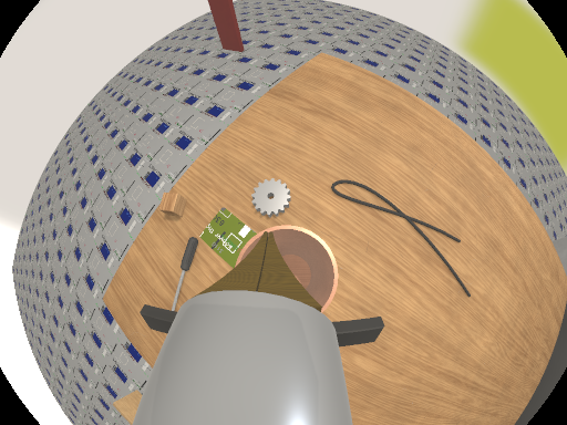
> How much distance separates the camera from the card at x=227, y=236 (cm)? Roughly is fine. Leave out the unit.
26
> What depth would a depth sensor at the camera report for the spot at pixel x=179, y=292 (cm)? Roughly is fine. Leave out the unit.
24
> Verify: the spot at pixel x=72, y=250 has smaller depth from the camera than the gear at x=269, y=192.
no
